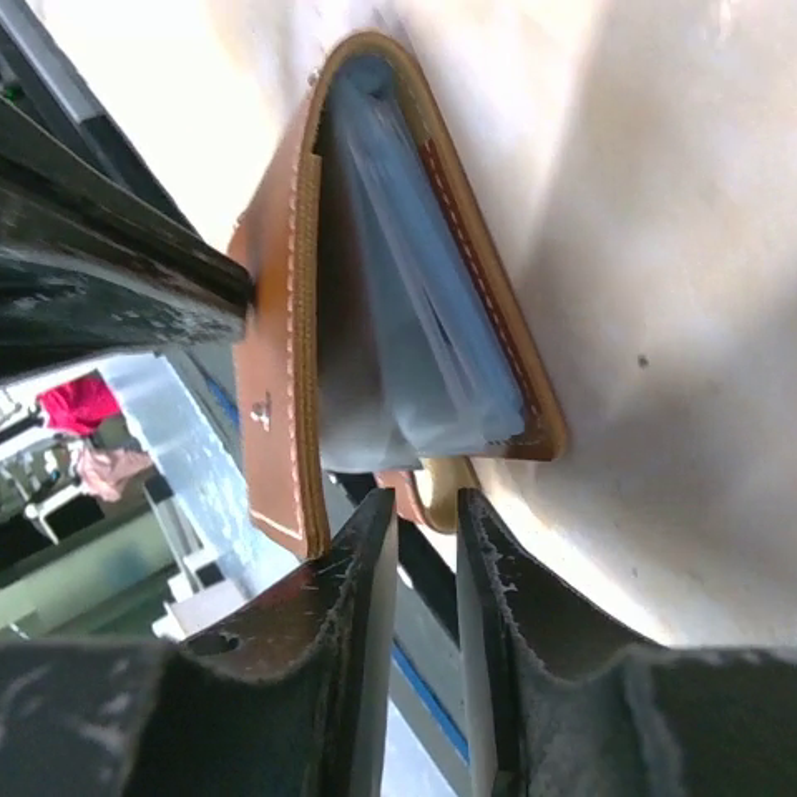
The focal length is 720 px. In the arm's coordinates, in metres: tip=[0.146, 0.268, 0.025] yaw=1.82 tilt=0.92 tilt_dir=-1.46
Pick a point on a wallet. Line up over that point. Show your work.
Wallet: pixel (394, 386)
Spot straight below the gripper: (445, 491)
Offset right in the image ≈ -0.003 m
Offset up in the image ≈ 0.033 m
Image right, in the arm's axes = (cos(yaw), sin(yaw)) = (cos(1.82), sin(1.82)) = (-0.247, 0.969)
Image up, in the arm's axes = (-sin(yaw), cos(yaw)) = (-0.969, -0.247)
Move = offset right × image right + offset up × image up = -0.003 × (-0.247, 0.969) + 0.033 × (-0.969, -0.247) = (-0.031, -0.011) m
Target = tip + move = (0.146, 0.268) + (-0.031, -0.011) = (0.115, 0.257) m
Distance to move = √((-0.031)² + (-0.011)²) = 0.033 m
Already lined up (within 0.02 m)? 0.033 ≥ 0.02, so no
